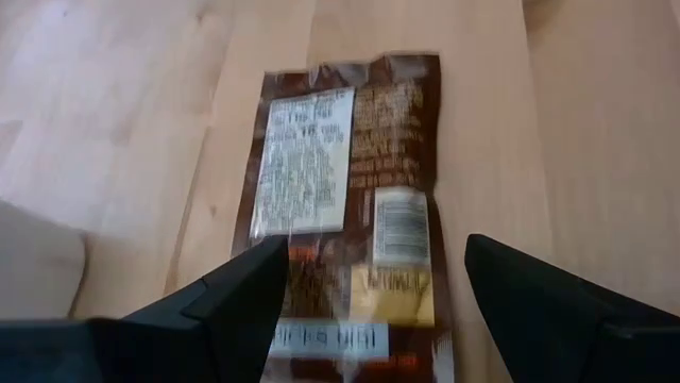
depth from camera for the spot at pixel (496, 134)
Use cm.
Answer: 12.1cm, roughly.
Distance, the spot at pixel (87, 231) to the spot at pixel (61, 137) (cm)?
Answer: Close to 7.1cm.
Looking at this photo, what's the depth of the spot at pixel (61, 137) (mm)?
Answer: It's roughly 193mm from the lens.
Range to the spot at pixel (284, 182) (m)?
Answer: About 0.125m from the camera.
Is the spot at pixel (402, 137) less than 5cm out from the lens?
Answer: no
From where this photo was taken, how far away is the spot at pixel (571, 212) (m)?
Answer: Close to 0.105m.
